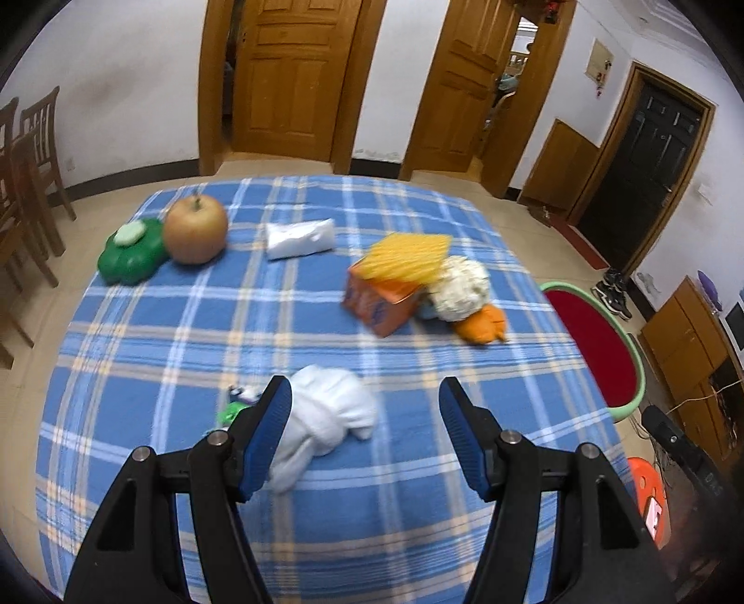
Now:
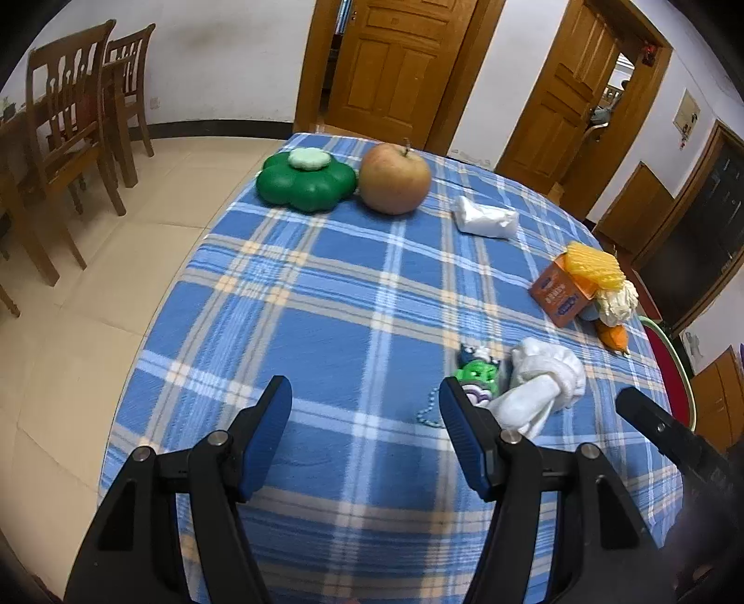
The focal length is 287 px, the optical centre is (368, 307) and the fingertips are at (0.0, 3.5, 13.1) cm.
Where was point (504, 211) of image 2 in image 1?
[319, 222]
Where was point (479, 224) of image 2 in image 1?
[286, 247]
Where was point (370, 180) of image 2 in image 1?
[168, 242]
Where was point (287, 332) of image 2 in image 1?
[108, 396]
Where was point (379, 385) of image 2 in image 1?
[163, 430]
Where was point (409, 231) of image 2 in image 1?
[213, 276]
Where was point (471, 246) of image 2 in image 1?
[279, 272]
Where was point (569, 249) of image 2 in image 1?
[373, 249]
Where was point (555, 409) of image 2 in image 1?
[329, 444]
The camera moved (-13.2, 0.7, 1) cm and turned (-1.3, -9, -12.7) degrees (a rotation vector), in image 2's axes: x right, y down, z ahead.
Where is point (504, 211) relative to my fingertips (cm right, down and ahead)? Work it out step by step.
Match in image 1: (319, 222)
Lens distortion: too large to triangulate
Depth by eye ≈ 26.5 cm
Right of the camera ≈ 14.3 cm
Down from the camera ≈ -10.2 cm
Offset = (right, down, depth) - fingertips = (14.3, -10.2, 26.5) - (0.0, 3.5, 13.1) = (14.3, -13.7, 13.4) cm
If I closed now, would that point be between the fingertips? no
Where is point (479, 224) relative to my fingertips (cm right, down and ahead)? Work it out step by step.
Match in image 1: (286, 247)
Lens distortion: too large to triangulate
Depth by eye ≈ 26.2 cm
Right of the camera ≈ 11.1 cm
Down from the camera ≈ -8.3 cm
Offset = (right, down, depth) - fingertips = (11.1, -8.3, 26.2) - (0.0, 3.5, 13.1) = (11.1, -11.8, 13.1) cm
If I closed now, would that point be between the fingertips? no
